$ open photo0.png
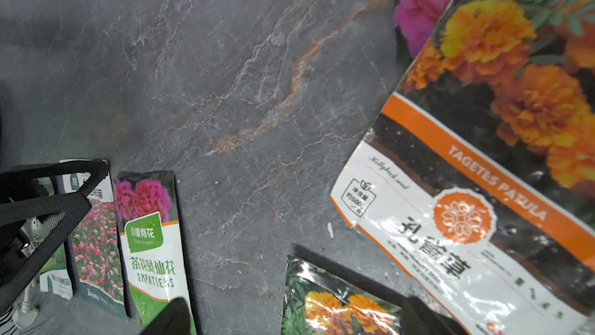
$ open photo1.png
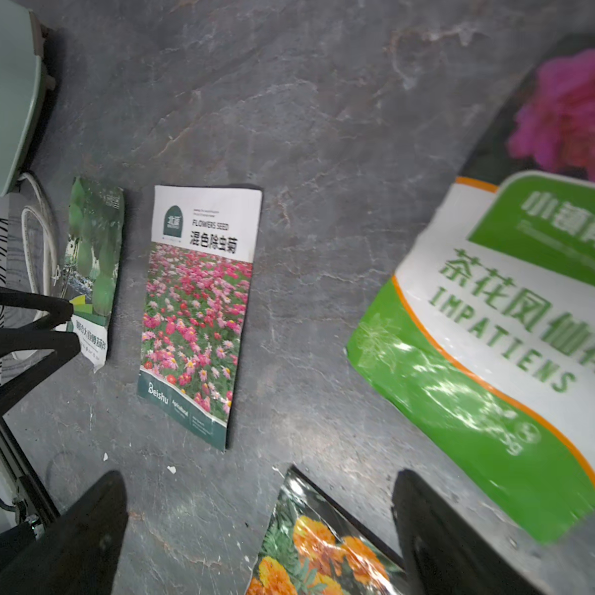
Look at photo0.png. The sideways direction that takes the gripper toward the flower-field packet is right.
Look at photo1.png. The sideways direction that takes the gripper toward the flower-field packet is left.
